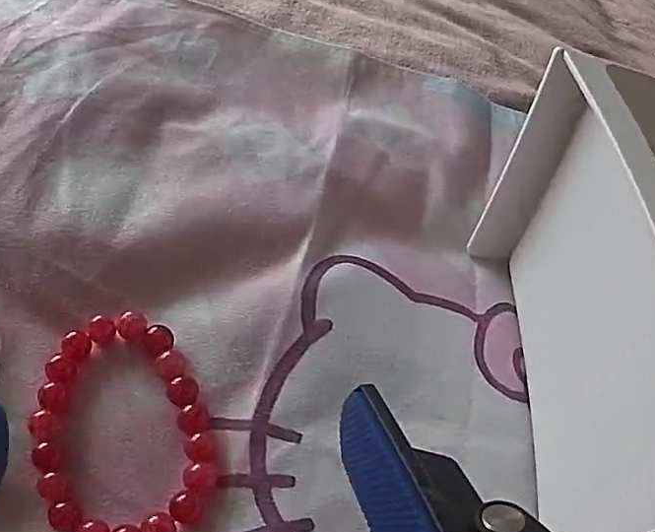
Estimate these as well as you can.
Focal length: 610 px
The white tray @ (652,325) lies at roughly 14 cm from the camera.
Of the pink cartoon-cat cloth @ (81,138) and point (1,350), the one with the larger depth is the pink cartoon-cat cloth @ (81,138).
